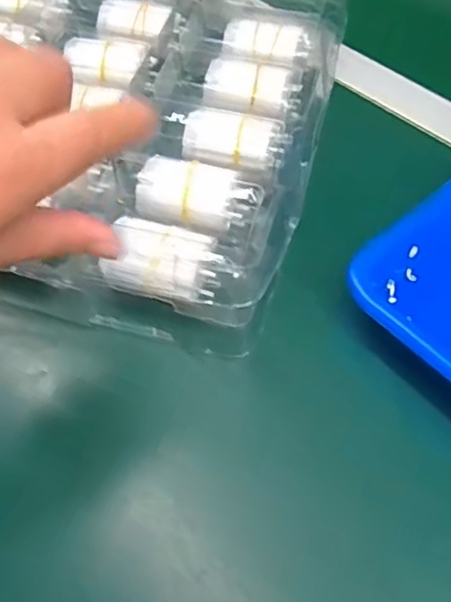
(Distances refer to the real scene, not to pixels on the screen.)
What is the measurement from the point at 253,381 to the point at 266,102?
21.4 cm

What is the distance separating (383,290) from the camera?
14.12 inches

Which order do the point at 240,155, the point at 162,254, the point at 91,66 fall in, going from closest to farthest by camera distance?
the point at 162,254 < the point at 240,155 < the point at 91,66

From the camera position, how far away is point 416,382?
46.7cm

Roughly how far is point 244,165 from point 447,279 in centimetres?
14.2

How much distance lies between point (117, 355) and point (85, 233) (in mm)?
242

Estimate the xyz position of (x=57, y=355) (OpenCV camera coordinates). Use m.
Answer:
(-0.122, 0.039, 0.450)

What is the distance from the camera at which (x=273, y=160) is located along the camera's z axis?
0.393 m

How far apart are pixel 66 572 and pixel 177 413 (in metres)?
0.137

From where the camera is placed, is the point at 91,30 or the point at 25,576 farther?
the point at 91,30

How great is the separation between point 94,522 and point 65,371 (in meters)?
0.115

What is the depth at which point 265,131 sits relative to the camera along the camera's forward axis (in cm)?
39.1

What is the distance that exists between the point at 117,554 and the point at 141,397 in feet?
0.381

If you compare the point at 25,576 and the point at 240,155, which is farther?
the point at 25,576

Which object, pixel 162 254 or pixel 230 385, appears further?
pixel 230 385

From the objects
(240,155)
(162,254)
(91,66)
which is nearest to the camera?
(162,254)

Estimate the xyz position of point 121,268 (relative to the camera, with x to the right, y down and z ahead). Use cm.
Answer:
(-5.7, -1.8, 33.8)

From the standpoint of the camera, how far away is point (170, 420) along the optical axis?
49.2 centimetres

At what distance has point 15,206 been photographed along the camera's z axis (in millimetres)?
199

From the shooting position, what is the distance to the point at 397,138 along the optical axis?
462 millimetres

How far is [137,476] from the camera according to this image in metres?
0.484

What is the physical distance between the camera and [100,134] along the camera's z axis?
0.708 feet

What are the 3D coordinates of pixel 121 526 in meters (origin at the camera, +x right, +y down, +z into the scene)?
(-0.079, 0.169, 0.476)
